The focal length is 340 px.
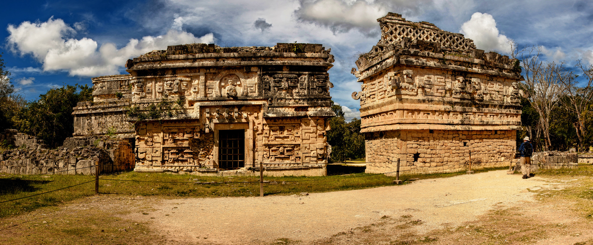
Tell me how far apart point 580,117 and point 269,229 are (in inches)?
874

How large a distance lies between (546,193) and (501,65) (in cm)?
885

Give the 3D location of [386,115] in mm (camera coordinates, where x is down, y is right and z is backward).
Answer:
(-270, 3581, -13383)

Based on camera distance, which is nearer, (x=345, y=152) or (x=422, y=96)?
(x=422, y=96)

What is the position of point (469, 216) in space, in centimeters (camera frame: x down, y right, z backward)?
(182, 336, -654)

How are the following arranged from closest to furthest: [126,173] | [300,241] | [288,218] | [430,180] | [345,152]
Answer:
[300,241] < [288,218] < [430,180] < [126,173] < [345,152]

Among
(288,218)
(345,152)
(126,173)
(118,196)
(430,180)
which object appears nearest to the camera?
(288,218)

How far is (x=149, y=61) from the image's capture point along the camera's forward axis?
14.2m

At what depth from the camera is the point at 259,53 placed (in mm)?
13750

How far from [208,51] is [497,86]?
1249cm

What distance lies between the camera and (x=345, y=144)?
90.8ft

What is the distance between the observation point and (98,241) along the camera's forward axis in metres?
5.62

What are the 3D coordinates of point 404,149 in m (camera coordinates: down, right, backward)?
(1.00, 4.02, -12.54)

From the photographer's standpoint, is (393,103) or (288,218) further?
(393,103)

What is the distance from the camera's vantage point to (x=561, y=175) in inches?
389

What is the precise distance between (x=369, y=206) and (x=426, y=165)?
5.86 meters

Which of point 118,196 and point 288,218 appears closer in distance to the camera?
point 288,218

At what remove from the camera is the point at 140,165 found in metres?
13.7

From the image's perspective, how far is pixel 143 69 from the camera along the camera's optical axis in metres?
13.9

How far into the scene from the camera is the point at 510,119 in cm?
1468

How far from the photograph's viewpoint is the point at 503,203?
284 inches

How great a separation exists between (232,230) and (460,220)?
4.28 meters

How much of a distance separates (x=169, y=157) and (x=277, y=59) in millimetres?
5958
